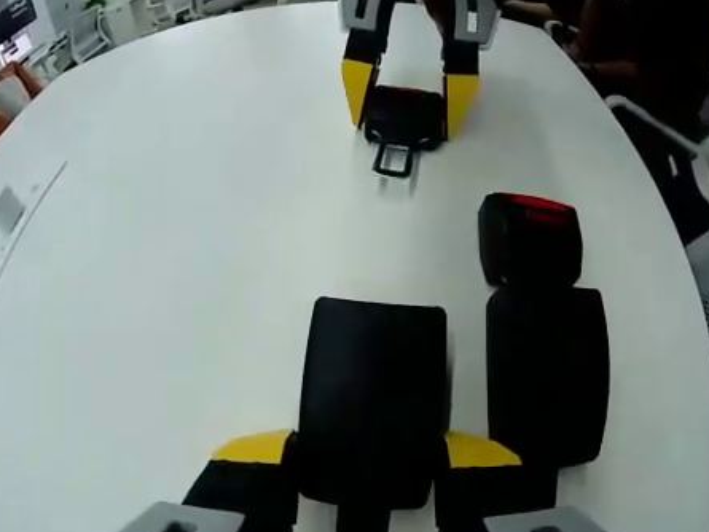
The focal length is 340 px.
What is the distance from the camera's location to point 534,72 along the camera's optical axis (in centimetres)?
29.4

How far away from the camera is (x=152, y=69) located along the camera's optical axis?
34.5cm

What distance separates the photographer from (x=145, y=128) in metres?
0.249

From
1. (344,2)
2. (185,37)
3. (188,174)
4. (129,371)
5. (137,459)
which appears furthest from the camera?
(185,37)

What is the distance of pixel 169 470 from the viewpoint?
0.361 feet

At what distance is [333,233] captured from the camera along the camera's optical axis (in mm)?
173

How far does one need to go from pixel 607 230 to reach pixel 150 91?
17.83 inches

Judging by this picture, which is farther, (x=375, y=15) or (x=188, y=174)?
(x=188, y=174)

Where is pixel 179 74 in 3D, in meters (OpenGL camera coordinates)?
(-0.208, 0.229, -0.314)

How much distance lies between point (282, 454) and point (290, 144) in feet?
0.628

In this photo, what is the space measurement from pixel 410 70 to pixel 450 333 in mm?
255

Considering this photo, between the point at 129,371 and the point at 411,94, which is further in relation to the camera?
the point at 411,94

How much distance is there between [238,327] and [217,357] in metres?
0.017

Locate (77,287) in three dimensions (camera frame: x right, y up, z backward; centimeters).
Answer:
(-17.6, -1.3, -16.1)

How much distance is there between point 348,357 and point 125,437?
0.118 metres

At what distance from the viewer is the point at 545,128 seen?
0.756 feet

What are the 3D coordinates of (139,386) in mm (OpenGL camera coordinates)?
(-103, -57, -130)

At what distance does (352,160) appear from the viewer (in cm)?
20.4

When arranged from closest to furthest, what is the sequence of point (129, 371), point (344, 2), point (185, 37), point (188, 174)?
point (129, 371) → point (344, 2) → point (188, 174) → point (185, 37)

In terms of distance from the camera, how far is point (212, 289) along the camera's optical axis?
0.157 meters

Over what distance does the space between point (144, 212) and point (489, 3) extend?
0.843 feet

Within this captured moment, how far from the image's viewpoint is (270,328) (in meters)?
0.146

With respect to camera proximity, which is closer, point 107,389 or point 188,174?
point 107,389
